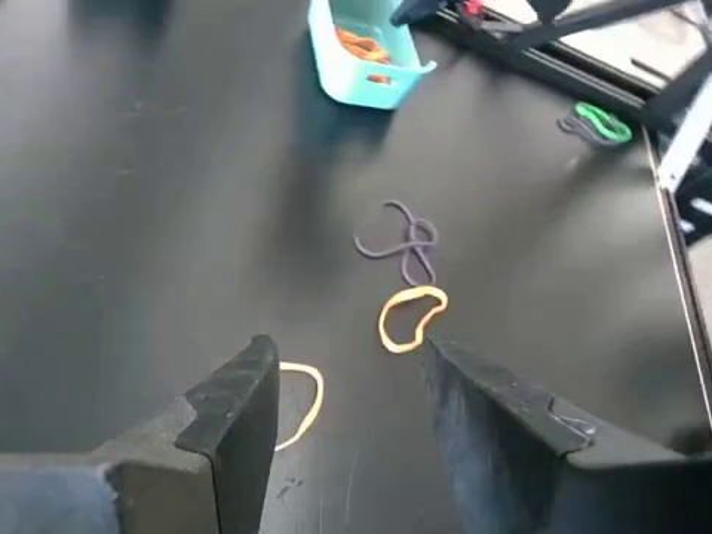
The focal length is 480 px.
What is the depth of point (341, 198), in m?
0.40
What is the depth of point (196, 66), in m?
0.43
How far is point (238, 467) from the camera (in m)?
0.07
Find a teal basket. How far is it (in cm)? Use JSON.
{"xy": [337, 82], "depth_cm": 43.1}
